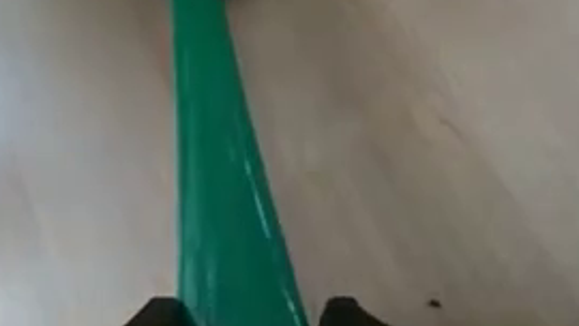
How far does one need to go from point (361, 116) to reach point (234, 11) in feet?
0.12

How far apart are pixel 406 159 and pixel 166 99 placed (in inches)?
2.18

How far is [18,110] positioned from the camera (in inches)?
6.82

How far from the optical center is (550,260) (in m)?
0.11

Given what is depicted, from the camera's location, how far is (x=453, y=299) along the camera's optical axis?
0.378ft

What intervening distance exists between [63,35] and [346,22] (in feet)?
0.25

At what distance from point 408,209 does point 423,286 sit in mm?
13

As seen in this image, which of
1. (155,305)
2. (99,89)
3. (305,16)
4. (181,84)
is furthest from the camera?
(99,89)

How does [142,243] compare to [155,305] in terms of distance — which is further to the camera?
[142,243]

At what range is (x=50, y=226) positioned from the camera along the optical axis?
0.16 metres

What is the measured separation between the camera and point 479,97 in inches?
4.71

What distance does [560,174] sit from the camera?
11.2 centimetres

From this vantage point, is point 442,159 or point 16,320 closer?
point 442,159

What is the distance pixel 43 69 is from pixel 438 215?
10.5cm

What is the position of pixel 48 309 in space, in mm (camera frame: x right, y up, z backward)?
(-57, -34, -156)

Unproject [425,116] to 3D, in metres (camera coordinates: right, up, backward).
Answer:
(0.022, 0.008, -0.123)

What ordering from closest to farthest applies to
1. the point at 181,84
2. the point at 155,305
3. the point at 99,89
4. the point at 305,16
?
the point at 155,305, the point at 181,84, the point at 305,16, the point at 99,89

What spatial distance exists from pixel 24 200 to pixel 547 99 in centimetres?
11.8

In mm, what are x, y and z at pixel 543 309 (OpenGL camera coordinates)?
(37, -22, -109)

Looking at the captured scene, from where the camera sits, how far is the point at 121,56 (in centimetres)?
15.9

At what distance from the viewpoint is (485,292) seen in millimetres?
113

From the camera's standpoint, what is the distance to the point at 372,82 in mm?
129

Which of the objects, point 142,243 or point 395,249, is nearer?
point 395,249
